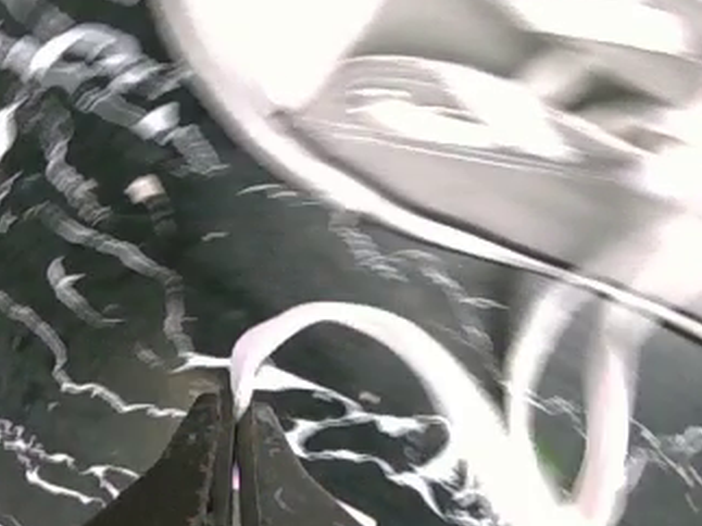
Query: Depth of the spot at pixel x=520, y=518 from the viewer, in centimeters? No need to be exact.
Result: That's 28 cm.
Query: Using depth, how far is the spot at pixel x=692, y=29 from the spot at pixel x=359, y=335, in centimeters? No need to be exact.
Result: Around 12 cm, point to point.
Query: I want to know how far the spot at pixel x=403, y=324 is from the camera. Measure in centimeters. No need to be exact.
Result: I'd estimate 27 cm.
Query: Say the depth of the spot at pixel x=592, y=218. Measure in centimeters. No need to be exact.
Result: It's about 24 cm away.
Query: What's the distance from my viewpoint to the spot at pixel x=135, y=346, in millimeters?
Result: Around 261 mm.
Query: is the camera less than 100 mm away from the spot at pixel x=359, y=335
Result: nope
